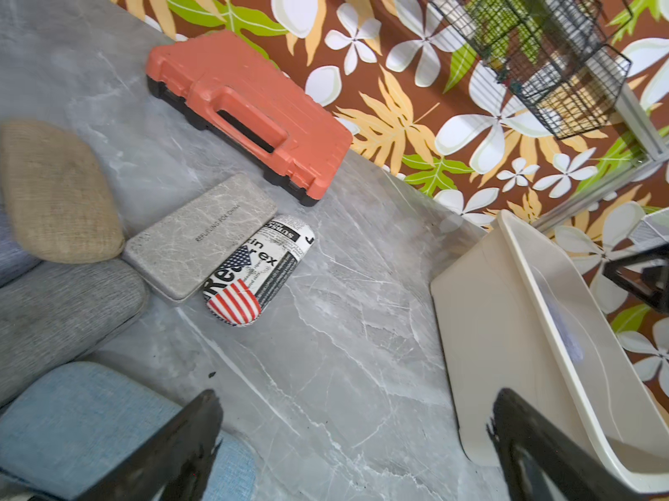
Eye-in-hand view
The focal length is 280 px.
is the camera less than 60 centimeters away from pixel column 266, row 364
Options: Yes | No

Yes

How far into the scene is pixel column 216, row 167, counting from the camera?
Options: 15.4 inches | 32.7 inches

15.4 inches

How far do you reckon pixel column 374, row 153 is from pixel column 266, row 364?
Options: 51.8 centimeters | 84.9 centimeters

51.8 centimeters

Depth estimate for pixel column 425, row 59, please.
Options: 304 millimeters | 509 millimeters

509 millimeters

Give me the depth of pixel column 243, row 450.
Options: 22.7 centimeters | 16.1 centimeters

22.7 centimeters

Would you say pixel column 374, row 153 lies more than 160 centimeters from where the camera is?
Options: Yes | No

No

